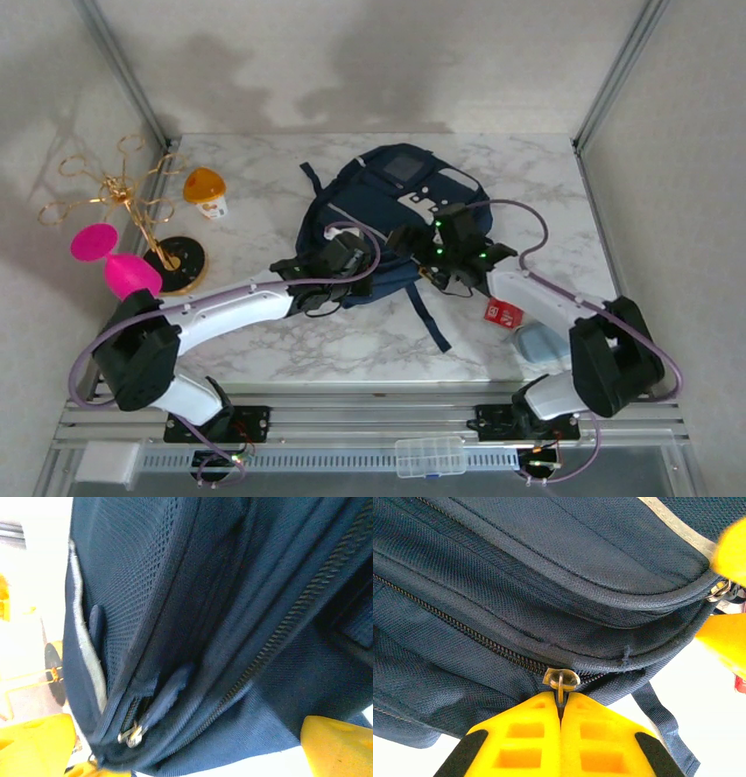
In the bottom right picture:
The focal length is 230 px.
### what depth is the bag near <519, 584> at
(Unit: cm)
8.6 centimeters

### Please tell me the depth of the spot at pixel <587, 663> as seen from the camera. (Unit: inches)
3.4 inches

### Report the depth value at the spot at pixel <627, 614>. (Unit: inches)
3.4 inches

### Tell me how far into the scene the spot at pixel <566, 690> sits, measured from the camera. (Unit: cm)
8.9 centimeters

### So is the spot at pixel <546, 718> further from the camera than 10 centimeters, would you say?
no

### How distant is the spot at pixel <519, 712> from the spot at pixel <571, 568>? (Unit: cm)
5.0 centimeters

